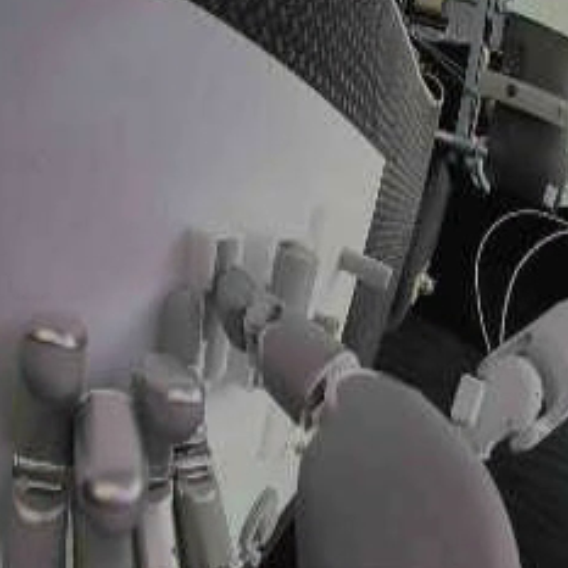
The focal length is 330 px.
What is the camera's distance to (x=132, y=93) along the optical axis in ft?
0.29

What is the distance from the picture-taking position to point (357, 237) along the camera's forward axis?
32.3 cm

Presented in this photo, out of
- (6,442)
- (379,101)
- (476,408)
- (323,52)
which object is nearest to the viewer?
(6,442)

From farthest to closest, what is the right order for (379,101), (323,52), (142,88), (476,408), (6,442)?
(476,408) > (379,101) > (323,52) > (142,88) > (6,442)

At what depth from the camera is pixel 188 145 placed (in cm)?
11.3

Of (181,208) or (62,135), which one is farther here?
(181,208)

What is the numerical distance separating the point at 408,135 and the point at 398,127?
0.230 feet

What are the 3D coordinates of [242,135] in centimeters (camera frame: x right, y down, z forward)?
(-1.6, -5.2, 13.8)

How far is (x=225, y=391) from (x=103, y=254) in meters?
0.11

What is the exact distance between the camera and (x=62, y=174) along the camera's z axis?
0.07 metres

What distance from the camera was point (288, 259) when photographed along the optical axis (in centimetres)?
14.7

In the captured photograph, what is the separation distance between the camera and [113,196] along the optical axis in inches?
3.56

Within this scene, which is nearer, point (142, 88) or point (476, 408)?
point (142, 88)

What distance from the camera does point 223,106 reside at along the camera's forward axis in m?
0.12

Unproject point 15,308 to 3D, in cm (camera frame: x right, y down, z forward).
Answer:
(-7.0, 0.1, 6.8)

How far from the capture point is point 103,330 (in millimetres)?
96

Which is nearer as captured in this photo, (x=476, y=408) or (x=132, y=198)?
(x=132, y=198)

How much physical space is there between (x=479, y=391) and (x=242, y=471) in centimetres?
30.1

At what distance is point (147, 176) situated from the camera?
100mm

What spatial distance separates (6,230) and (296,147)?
14.6cm

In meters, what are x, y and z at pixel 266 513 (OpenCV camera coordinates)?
(-0.014, 0.183, 0.293)

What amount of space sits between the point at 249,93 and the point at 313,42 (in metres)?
0.07
